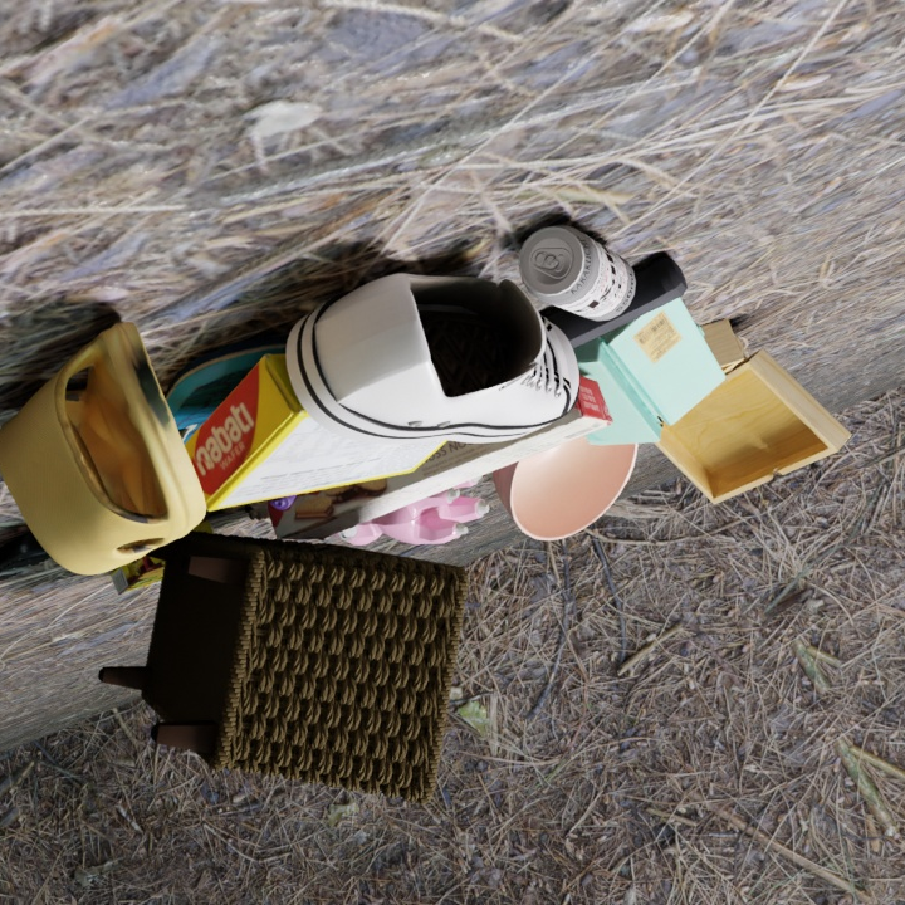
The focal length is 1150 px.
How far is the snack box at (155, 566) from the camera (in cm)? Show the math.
Endpoints: (114, 586), (211, 532)
Real size ≈ 11.0 cm
Size in pixels = sqrt((211 - 114)^2 + (586 - 532)^2) = 111 px
Distance = focal length * real size / size in pixels = 1150 * 11.0 / 111 = 114.0 cm
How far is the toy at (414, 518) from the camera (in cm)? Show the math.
Endpoints: (339, 536), (477, 482)
Real size ≈ 16.0 cm
Size in pixels = sqrt((477 - 339)^2 + (536 - 482)^2) = 148 px
Distance = focal length * real size / size in pixels = 1150 * 16.0 / 148 = 124.3 cm
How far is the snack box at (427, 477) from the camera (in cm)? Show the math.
Endpoints: (274, 531), (604, 400)
Real size ≈ 27.7 cm
Size in pixels = sqrt((604 - 274)^2 + (531 - 400)^2) = 355 px
Distance = focal length * real size / size in pixels = 1150 * 27.7 / 355 = 89.7 cm
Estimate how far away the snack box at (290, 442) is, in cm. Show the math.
Endpoints: (201, 485), (442, 440)
Real size ≈ 14.8 cm
Size in pixels = sqrt((442 - 201)^2 + (485 - 440)^2) = 245 px
Distance = focal length * real size / size in pixels = 1150 * 14.8 / 245 = 69.5 cm
